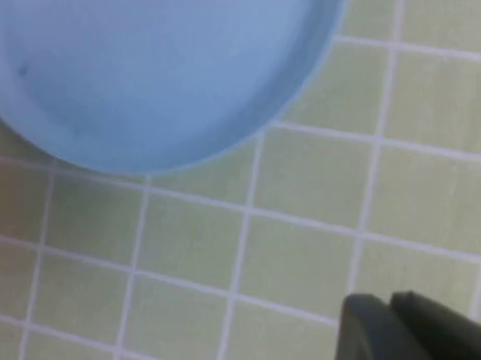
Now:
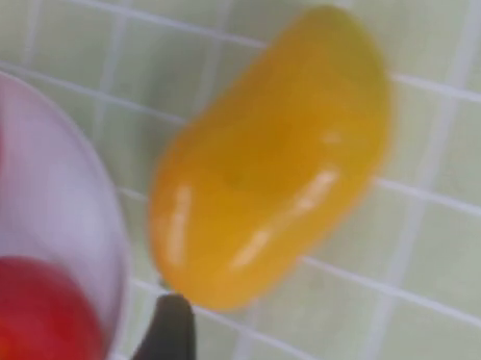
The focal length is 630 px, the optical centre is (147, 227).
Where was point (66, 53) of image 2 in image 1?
out of view
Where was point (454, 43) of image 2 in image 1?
out of view
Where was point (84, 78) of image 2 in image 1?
out of view
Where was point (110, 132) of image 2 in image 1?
out of view
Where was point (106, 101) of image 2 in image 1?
out of view
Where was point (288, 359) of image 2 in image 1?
out of view
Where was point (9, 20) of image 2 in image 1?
out of view
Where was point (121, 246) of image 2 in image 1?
out of view
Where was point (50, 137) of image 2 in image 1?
out of view
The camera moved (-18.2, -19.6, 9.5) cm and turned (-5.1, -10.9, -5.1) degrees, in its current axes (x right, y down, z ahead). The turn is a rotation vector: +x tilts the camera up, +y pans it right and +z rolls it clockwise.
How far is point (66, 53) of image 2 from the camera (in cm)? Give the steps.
Same point in image 1: out of view, so can't triangulate
Depth by eye ≈ 32.9 cm
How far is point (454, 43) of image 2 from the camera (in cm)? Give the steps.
Same point in image 1: out of view, so can't triangulate
Depth by eye ≈ 25.2 cm
